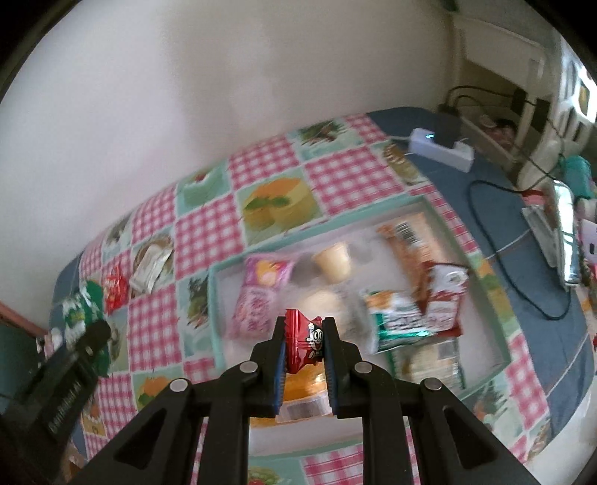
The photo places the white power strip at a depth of 282 millimeters.
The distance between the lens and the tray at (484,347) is 180 millimeters.
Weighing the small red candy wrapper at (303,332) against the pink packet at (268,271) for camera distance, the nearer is the small red candy wrapper.
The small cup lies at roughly 234 millimeters from the camera.
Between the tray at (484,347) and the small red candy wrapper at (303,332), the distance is 223 millimeters.
